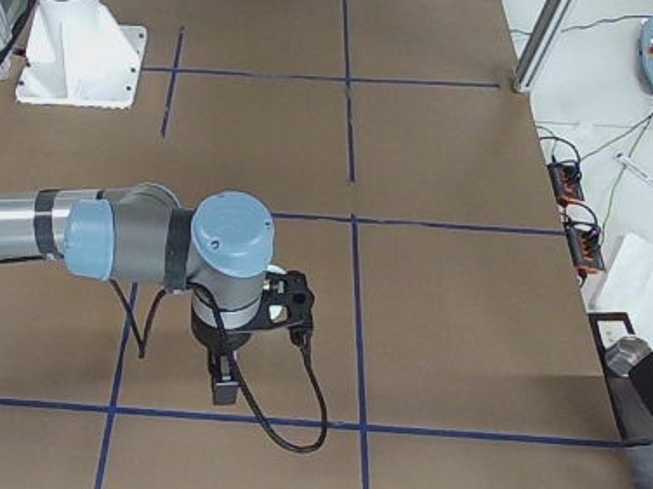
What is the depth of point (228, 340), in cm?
70.2
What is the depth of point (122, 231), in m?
0.59
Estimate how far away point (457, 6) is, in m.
1.64
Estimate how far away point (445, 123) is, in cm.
139.5
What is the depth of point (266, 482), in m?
0.96
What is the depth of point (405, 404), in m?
1.03
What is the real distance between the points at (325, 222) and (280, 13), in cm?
66.2
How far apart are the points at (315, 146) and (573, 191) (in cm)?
56.8
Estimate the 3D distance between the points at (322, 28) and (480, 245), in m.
0.69
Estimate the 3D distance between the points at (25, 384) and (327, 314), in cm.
52.1
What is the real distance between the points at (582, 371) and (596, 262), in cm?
31.4
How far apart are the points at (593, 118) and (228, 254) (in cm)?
132.9
